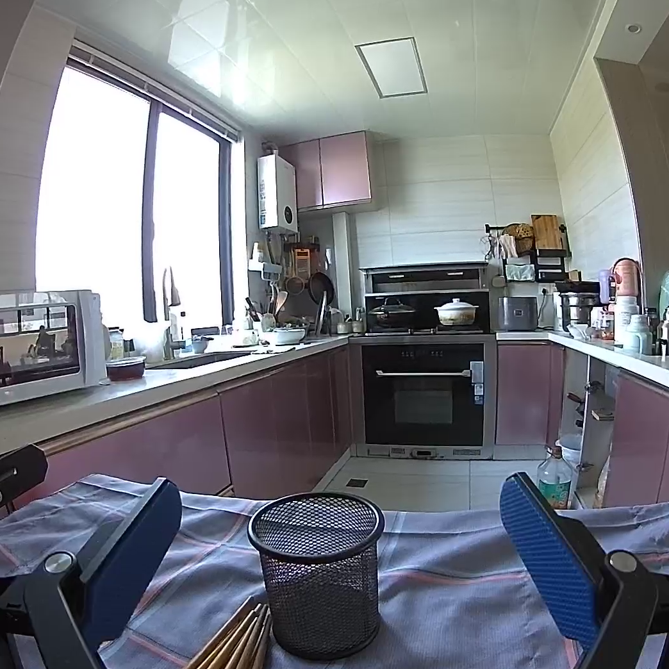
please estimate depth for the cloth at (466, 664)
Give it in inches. 7.8 in from the camera.
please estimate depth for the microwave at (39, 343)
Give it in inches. 27.9 in from the camera.
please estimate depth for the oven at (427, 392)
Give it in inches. 91.8 in from the camera.
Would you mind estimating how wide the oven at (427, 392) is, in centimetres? 87.8 cm, roughly.
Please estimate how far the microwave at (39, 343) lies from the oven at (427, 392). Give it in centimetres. 203.6 cm or so.
